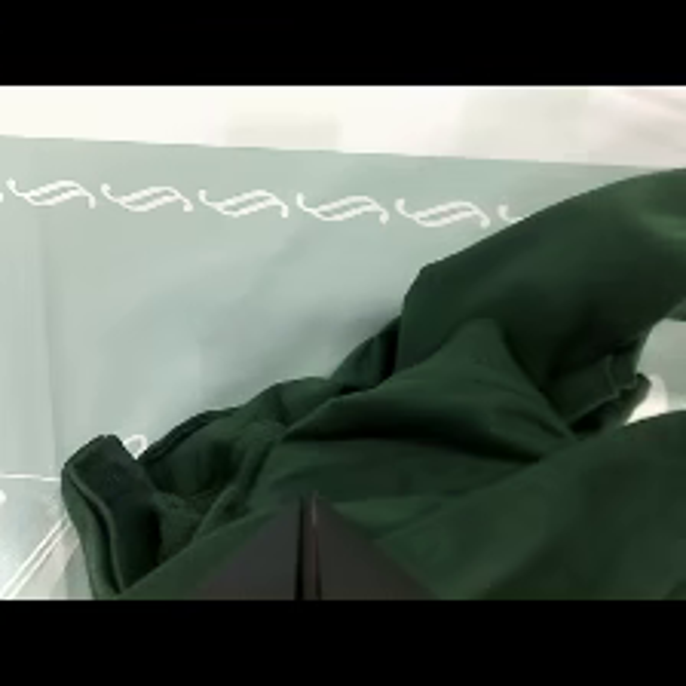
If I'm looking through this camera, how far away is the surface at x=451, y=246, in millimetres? About 264 millimetres.
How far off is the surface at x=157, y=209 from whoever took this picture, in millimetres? 268 millimetres, roughly.
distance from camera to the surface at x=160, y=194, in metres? About 0.266 metres from the camera.
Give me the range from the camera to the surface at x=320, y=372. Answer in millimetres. The depth is 287 millimetres.
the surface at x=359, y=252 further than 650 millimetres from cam no
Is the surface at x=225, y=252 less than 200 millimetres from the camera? no
